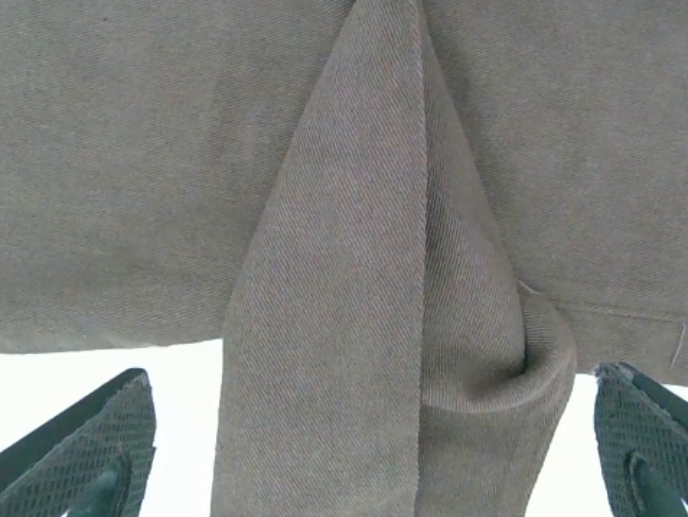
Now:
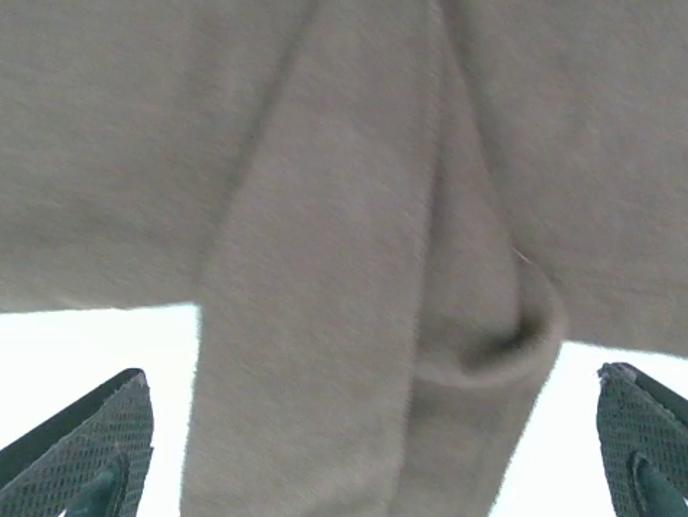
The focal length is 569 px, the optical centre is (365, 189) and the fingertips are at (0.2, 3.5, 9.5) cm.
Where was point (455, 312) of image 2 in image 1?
[460, 341]
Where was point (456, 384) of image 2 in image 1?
[469, 411]
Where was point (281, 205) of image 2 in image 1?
[293, 246]
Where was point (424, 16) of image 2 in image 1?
[409, 70]
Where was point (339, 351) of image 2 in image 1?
[350, 379]
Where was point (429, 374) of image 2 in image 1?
[440, 402]
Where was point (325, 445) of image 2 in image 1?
[342, 469]
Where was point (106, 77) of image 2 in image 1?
[142, 138]
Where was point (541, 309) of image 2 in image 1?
[547, 336]
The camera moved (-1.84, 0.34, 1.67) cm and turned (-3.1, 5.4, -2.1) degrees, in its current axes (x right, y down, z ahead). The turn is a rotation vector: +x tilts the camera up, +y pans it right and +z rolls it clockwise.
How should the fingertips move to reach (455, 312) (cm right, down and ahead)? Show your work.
In image 1: (460, 341)
Lens distortion: small
Corrected for the turn = (460, 341) rotated by (3.1, -5.4, 2.1) degrees = (400, 309)
Disparity in x = 400 − 455 = -55 px
Pixels from centre = 400 − 365 = 35 px
Depth = (focal length × move right − pixels from centre × move ahead) / disparity = (569 × (-1.84) − 35 × 1.67) / (-55) = (-1046.96 − 58.45) / (-55) = -1105.41 / (-55) = 20.1 cm
Right of the camera = (x − centre x) × depth / focal length = (455 − 365) × 20.1 / 569 = 3.2 cm
Down from the camera = (y − centre y) × depth / focal length = (312 − 189) × 20.1 / 569 = 4.3 cm
From the fingertips = (right, down, depth) − fingertips = (3.2, 4.3, 20.1) − (0.2, 3.5, 9.5) = (3.0, 0.8, 10.6) cm
Would the fingertips close on that exact spot? no
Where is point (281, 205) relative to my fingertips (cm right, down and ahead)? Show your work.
In image 1: (293, 246)
Lens distortion: small
Corrected for the turn = (293, 246) rotated by (3.1, -5.4, 2.1) degrees = (237, 212)
Disparity in x = 237 − 281 = -44 px
Pixels from centre = 237 − 365 = -128 px
Depth = (focal length × move right − pixels from centre × move ahead) / disparity = (569 × (-1.84) − (-128) × 1.67) / (-44) = (-1046.96 − (-213.76)) / (-44) = -833.2 / (-44) = 18.9 cm
Right of the camera = (x − centre x) × depth / focal length = (281 − 365) × 18.9 / 569 = -2.8 cm
Down from the camera = (y − centre y) × depth / focal length = (205 − 189) × 18.9 / 569 = 0.5 cm
From the fingertips = (right, down, depth) − fingertips = (-2.8, 0.5, 18.9) − (0.2, 3.5, 9.5) = (-3.0, -3.0, 9.4) cm
Would the fingertips close on that exact spot? no
